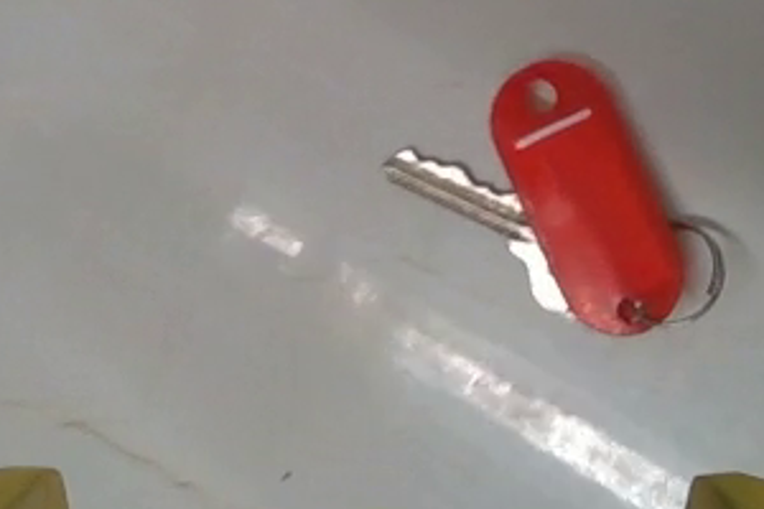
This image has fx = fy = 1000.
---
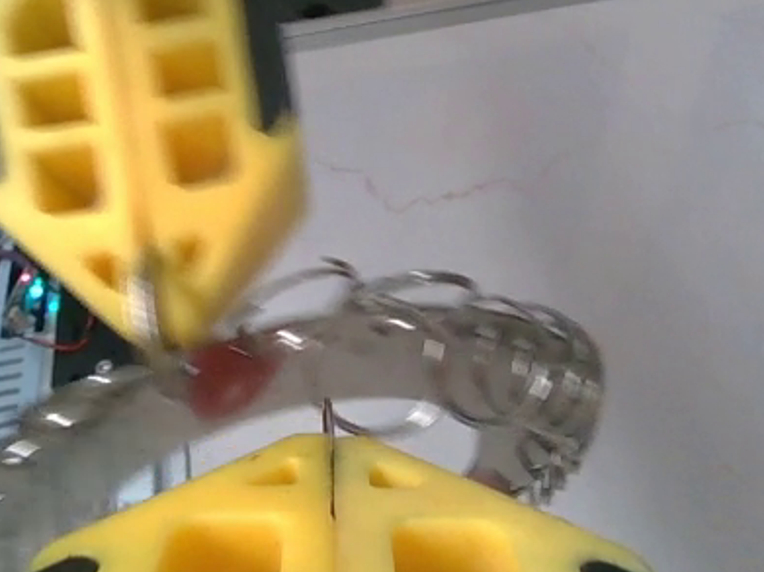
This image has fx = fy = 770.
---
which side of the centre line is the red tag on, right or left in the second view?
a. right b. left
b. left
